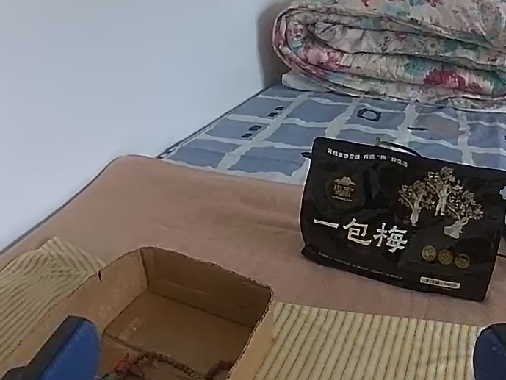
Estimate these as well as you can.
Which vertical edge of the frame is the closest one to the black printed bag at (399,217), left or right?
=> right
Is the part of the cardboard box at (158,300) lost if only the right half of the frame is kept?
=> yes
